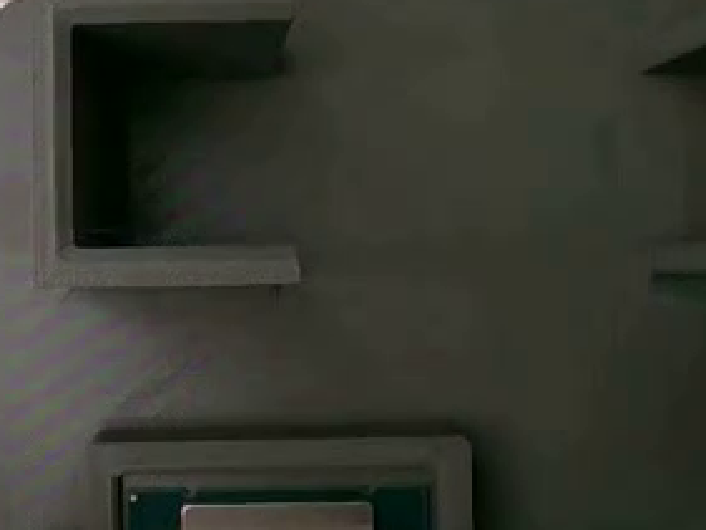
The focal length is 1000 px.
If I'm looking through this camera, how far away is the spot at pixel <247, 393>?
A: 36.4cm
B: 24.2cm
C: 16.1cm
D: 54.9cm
C
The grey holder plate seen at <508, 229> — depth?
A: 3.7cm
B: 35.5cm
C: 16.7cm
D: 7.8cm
C
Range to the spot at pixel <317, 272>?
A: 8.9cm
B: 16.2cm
B
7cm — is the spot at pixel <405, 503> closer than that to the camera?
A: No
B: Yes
A
